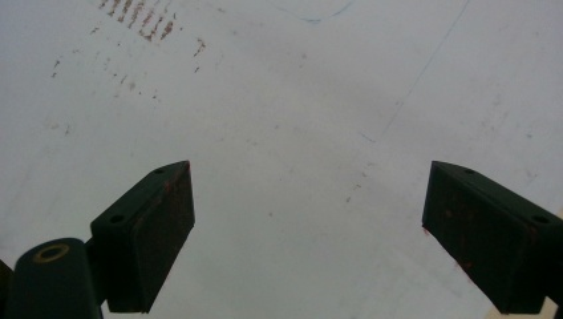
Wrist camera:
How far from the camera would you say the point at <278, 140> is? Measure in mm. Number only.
214

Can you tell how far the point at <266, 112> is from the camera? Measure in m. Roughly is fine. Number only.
0.22

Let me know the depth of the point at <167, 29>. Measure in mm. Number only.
234

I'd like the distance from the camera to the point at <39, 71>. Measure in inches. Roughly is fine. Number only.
10

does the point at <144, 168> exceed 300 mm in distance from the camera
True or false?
false

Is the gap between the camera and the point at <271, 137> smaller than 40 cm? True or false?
true

